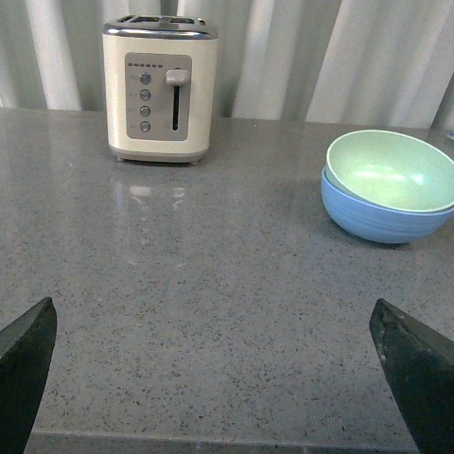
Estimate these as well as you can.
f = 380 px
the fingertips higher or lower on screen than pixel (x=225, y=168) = Lower.
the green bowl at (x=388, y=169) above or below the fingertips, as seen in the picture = Above.
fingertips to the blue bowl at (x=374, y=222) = 0.322 metres.
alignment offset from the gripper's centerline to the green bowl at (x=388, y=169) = Right 0.242 metres / down 0.087 metres.
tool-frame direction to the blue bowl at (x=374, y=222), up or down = Down.
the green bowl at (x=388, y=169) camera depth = 0.439 metres.
